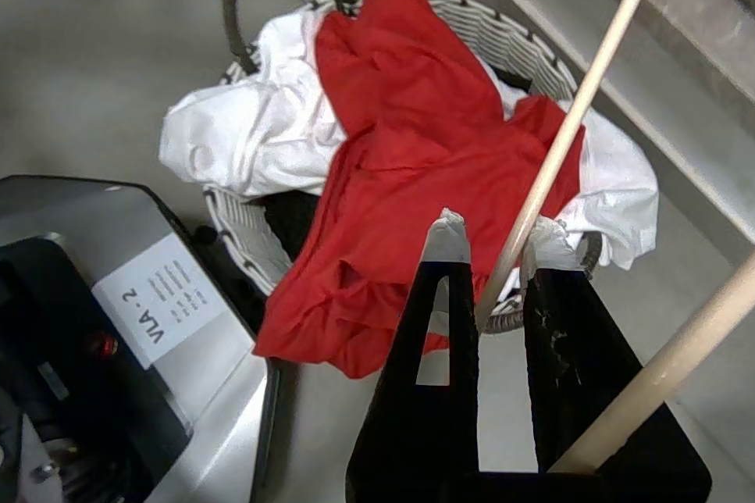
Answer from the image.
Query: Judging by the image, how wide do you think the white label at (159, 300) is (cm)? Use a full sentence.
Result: Edge to edge, the white label at (159, 300) spans 9.9 cm.
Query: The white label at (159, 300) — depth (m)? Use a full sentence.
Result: The white label at (159, 300) is at a depth of 0.509 m.
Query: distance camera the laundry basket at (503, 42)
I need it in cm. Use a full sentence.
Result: In this image, the depth of the laundry basket at (503, 42) is roughly 53.1 cm.
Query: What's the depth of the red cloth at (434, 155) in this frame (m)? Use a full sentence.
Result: In camera coordinates, the red cloth at (434, 155) has a depth of 0.401 m.
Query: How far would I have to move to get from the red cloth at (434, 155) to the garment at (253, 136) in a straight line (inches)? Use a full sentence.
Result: In the real scene, the red cloth at (434, 155) and the garment at (253, 136) are separated by 6.8 in, point to point.
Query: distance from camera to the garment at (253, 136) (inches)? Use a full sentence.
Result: The distance from the camera to the garment at (253, 136) is 17.8 in.
